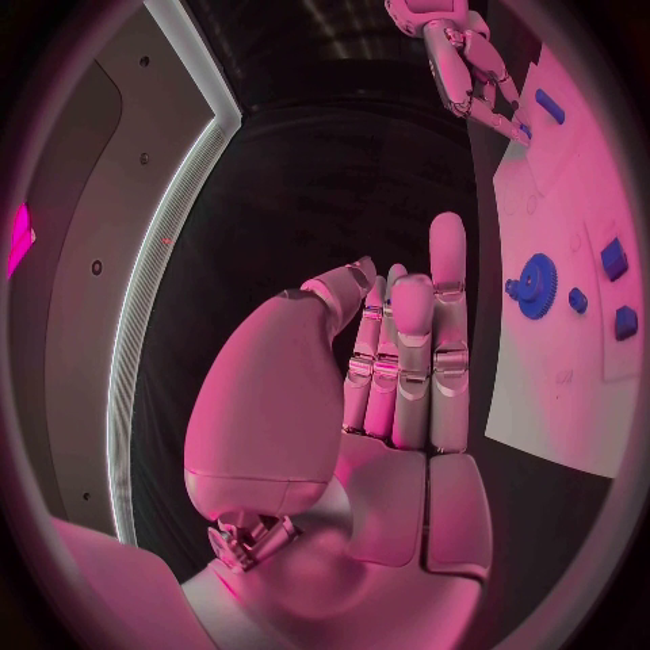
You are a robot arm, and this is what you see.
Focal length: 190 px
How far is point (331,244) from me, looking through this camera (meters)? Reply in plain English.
I'd say 0.638 m.
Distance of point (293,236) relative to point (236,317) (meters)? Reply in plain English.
Roughly 0.345 m.
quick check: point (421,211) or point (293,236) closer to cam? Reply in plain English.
That would be point (421,211).
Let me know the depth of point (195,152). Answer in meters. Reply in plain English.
Maybe 0.859 m.
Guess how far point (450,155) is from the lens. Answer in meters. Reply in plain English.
Looks like 0.579 m.
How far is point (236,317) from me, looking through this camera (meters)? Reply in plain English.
0.690 m, roughly.
